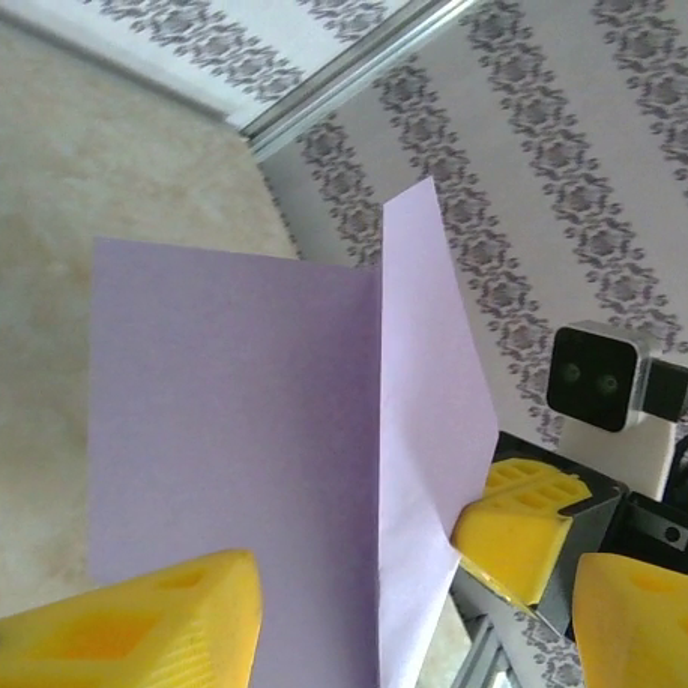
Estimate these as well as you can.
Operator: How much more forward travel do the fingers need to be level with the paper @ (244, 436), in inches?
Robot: 3.3 inches
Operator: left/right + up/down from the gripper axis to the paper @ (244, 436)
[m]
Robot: left by 0.053 metres and down by 0.027 metres
